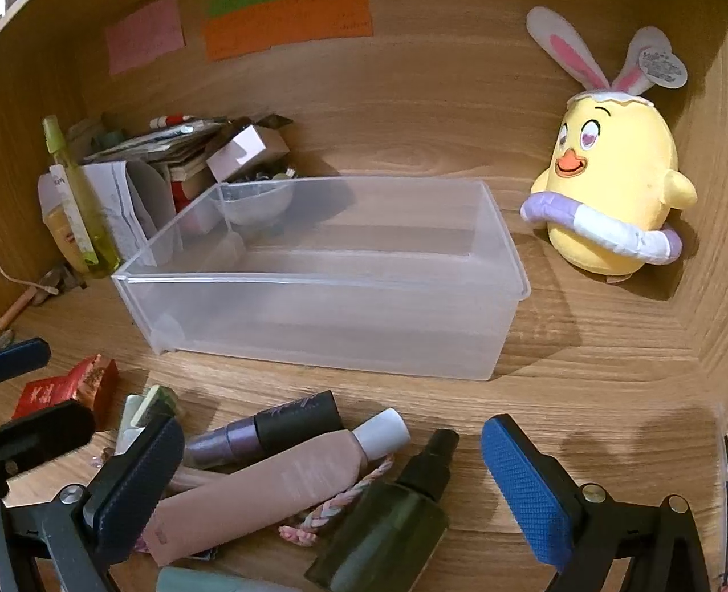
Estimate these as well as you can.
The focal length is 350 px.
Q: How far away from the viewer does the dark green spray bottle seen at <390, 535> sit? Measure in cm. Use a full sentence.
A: The dark green spray bottle seen at <390, 535> is at a depth of 11.2 cm.
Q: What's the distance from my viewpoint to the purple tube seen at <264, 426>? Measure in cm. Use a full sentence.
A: Measured from the camera, the purple tube seen at <264, 426> is 16.6 cm away.
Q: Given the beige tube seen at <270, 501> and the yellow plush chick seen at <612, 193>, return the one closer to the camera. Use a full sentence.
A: When the beige tube seen at <270, 501> and the yellow plush chick seen at <612, 193> are compared by distance to the camera, the closer is the beige tube.
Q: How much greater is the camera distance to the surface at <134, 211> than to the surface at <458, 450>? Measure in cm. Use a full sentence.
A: With the surface at <458, 450> set to zero depth, the surface at <134, 211> sits at 12.6 cm.
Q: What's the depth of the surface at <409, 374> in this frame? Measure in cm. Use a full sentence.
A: Along the camera's viewing axis, the surface at <409, 374> is 21.9 cm out.
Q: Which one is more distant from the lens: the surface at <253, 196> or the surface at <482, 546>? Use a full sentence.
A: Comparing the surface at <482, 546> and the surface at <253, 196>, the more distant object is the surface at <253, 196>.
